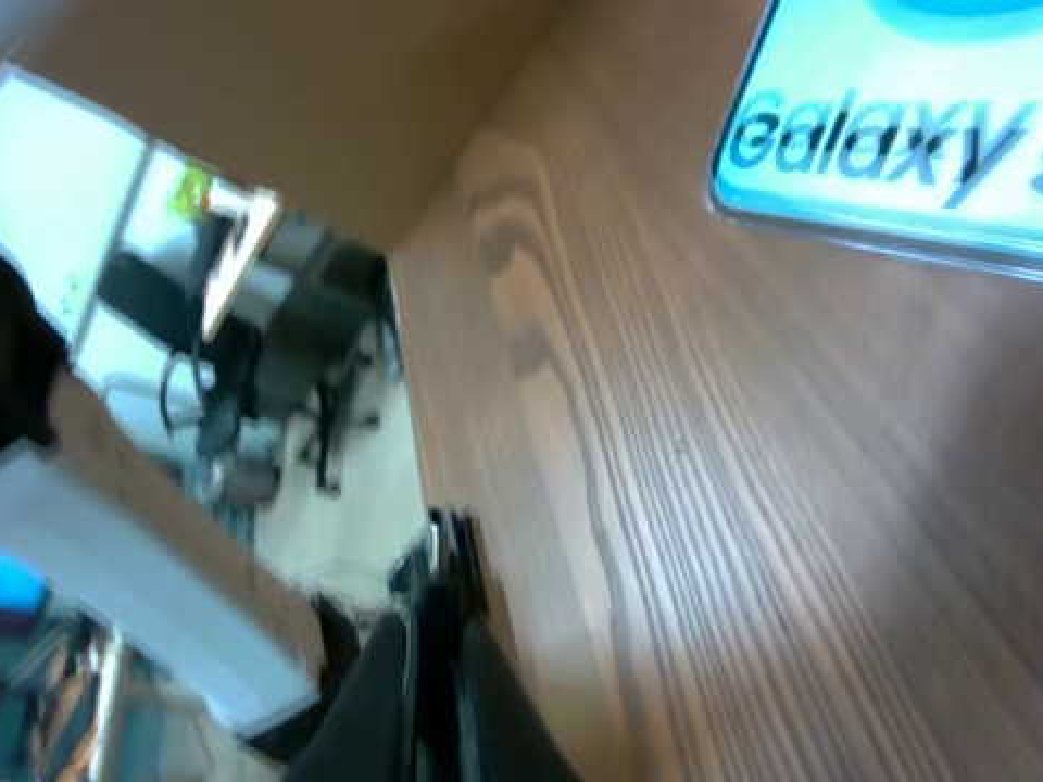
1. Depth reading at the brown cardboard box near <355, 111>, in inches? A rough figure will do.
Depth: 27 in.
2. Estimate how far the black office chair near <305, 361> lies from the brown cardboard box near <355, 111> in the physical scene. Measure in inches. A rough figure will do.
I get 78 in.
